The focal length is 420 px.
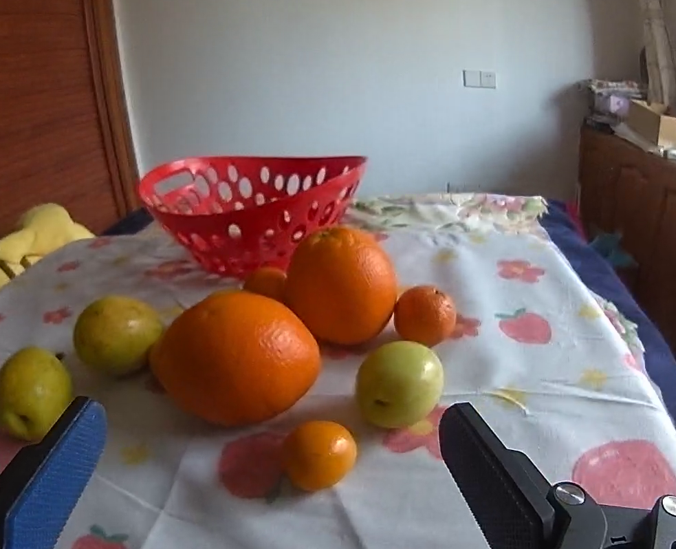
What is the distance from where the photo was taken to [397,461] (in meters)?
0.215

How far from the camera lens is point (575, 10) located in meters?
1.626

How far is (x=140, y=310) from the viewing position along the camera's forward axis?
10.89 inches

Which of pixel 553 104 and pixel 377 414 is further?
pixel 553 104

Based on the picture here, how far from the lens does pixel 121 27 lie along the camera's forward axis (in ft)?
6.212

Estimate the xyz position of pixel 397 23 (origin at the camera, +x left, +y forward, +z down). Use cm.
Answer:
(-33.5, 181.1, -122.4)

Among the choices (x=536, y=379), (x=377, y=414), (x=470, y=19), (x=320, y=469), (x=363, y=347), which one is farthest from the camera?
(x=470, y=19)

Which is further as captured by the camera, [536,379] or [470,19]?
[470,19]

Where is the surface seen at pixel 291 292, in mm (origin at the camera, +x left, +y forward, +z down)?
(32, 296, 13)

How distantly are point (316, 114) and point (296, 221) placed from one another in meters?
1.891

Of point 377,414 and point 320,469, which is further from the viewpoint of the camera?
point 377,414

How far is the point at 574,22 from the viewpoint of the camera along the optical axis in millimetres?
1657

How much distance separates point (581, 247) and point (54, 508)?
1.307 meters

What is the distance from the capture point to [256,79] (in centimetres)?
201.2

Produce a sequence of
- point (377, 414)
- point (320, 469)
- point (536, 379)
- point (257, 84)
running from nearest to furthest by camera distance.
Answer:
point (320, 469) → point (377, 414) → point (536, 379) → point (257, 84)

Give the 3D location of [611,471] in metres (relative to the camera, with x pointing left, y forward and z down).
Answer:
(-0.163, 0.188, 0.110)

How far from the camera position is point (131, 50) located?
196.2 cm

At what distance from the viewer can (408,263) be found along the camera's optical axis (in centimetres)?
43.7

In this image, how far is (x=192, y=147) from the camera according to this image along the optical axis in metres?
2.215

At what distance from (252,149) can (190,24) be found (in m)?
0.794

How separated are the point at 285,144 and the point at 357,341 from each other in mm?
2028

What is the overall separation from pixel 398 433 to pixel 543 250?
32.4 centimetres

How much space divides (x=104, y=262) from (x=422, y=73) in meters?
1.896
